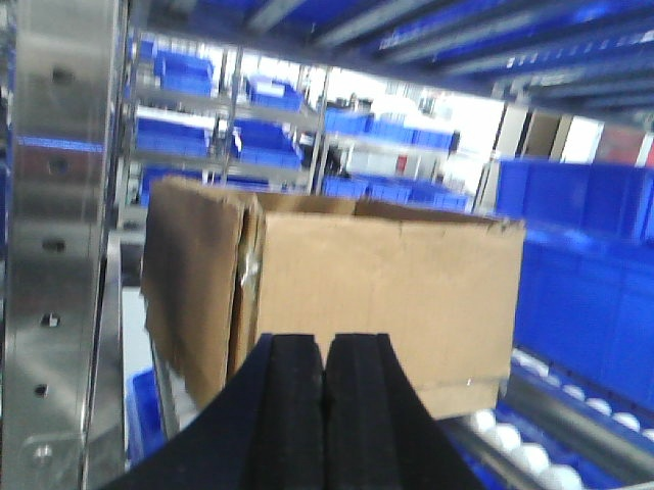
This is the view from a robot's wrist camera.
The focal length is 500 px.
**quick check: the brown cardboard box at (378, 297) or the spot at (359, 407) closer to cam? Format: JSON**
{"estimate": "spot at (359, 407)"}

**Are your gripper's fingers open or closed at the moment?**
They look closed.

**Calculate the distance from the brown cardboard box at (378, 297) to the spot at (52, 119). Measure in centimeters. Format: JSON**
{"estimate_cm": 29.0}

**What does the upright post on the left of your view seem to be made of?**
Shiny metal

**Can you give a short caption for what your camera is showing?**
An open cardboard box sits on a roller rack, with shelves of blue bins behind it.

